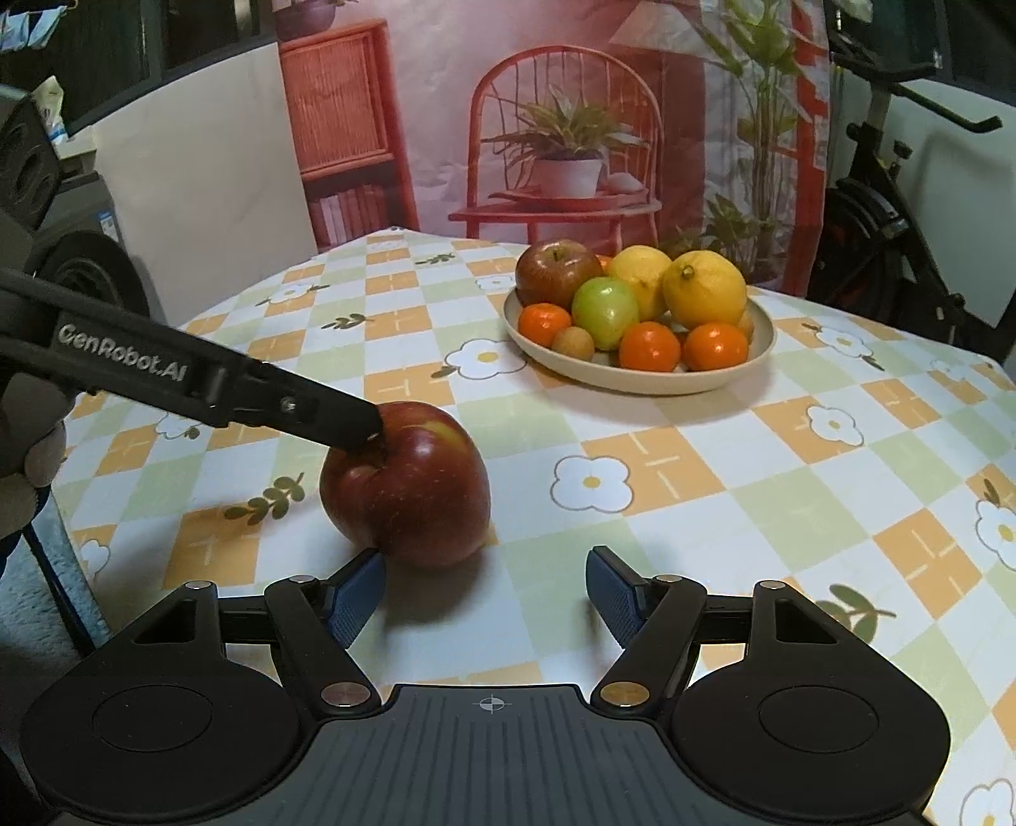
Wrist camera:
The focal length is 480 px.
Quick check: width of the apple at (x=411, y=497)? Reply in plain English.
5 cm wide.

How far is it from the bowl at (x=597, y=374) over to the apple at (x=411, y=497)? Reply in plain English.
15 cm or so.

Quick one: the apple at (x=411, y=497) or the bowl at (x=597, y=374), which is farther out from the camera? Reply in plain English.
Farther: the bowl

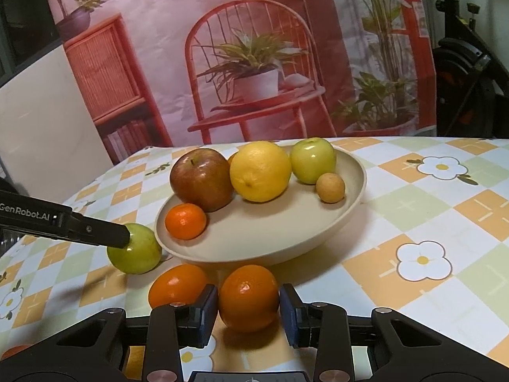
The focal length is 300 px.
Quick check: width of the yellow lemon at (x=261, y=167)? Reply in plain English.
6 cm wide.

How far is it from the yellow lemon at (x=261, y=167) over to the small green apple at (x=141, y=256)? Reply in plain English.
13 cm or so.

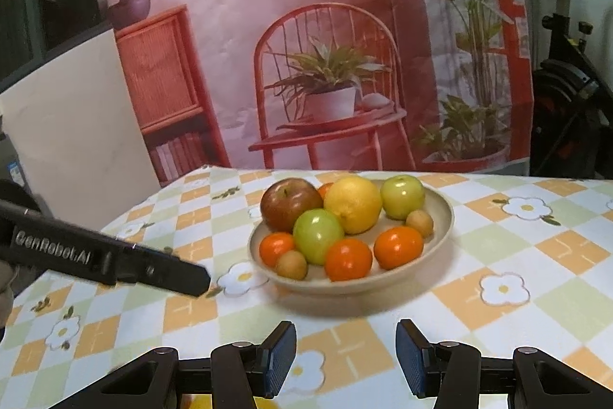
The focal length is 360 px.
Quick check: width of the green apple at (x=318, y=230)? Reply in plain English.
4 cm wide.

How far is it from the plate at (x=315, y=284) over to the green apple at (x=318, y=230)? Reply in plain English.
6 cm or so.

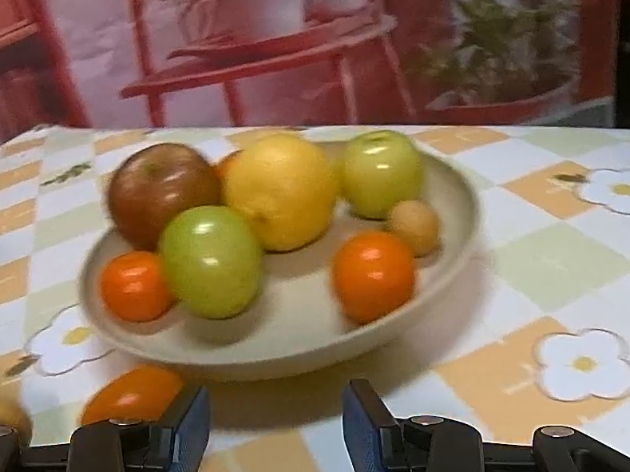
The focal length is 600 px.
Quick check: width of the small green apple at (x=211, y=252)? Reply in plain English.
4 cm wide.

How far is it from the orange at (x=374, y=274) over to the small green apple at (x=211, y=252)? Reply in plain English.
7 cm or so.

